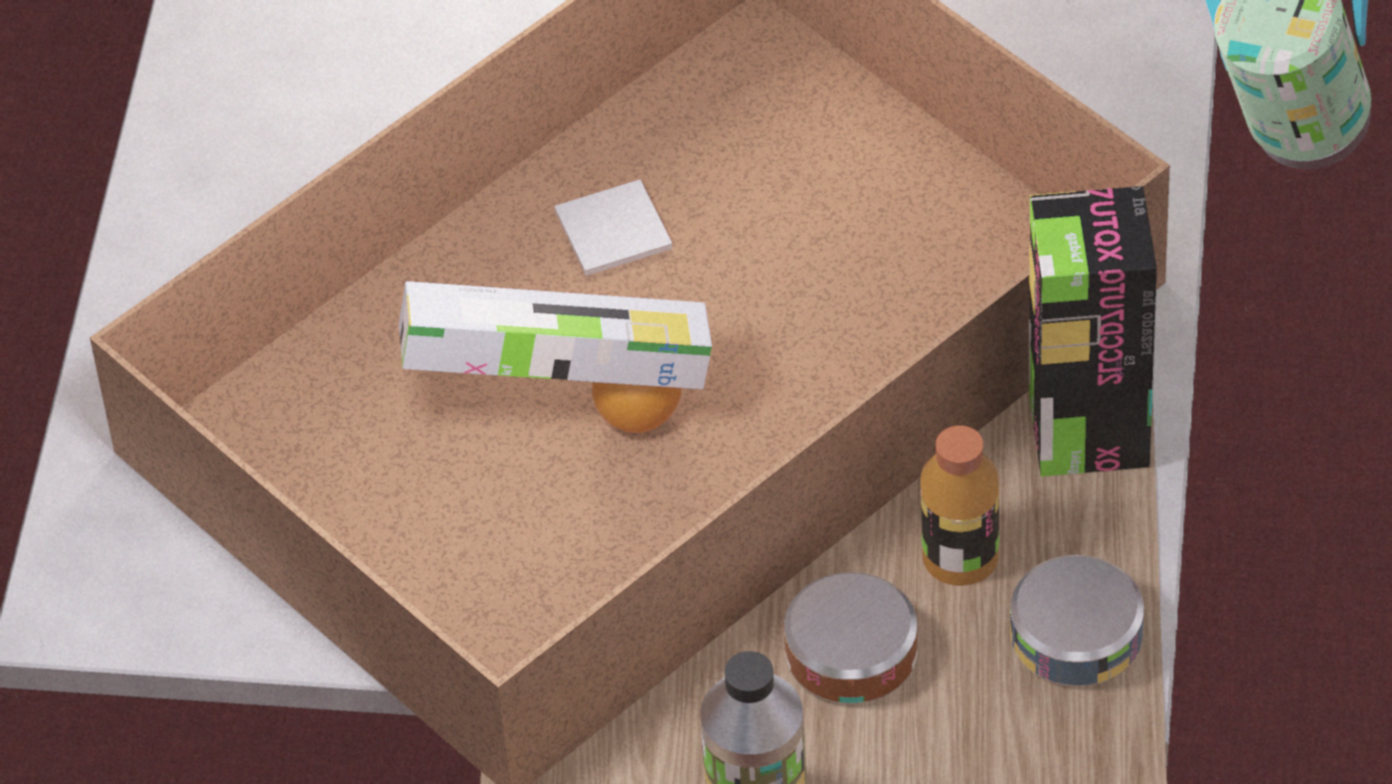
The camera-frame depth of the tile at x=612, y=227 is 351 centimeters.
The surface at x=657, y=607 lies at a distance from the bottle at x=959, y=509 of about 20 centimeters.
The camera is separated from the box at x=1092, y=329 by 325 centimeters.
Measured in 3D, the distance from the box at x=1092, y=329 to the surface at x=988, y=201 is 29 centimeters.
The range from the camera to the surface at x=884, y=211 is 352 centimeters.
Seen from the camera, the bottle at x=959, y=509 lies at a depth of 325 centimeters.
